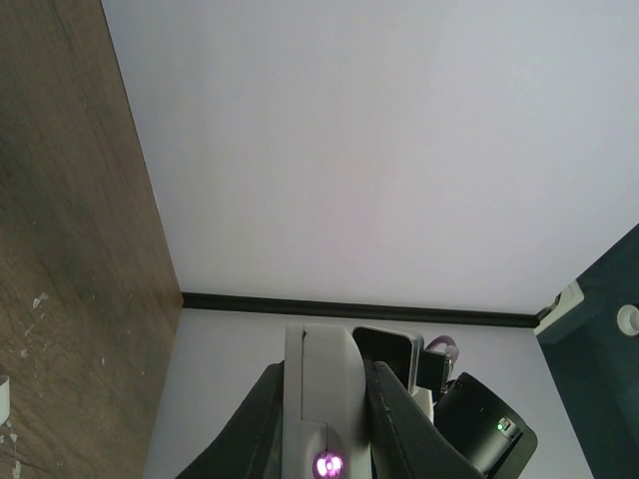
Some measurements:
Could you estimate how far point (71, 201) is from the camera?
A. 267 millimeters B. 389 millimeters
B
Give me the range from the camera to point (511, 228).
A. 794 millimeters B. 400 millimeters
A
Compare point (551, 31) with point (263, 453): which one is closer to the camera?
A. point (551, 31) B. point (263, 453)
B
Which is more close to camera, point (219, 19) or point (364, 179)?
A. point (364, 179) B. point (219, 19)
B
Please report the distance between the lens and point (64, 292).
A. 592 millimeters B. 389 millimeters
B
